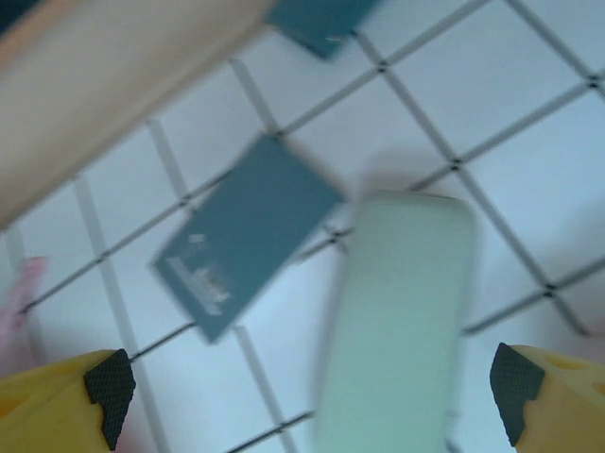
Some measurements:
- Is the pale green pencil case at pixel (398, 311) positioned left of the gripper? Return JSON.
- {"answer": false}
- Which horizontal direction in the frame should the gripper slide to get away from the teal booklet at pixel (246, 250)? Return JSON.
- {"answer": "right"}
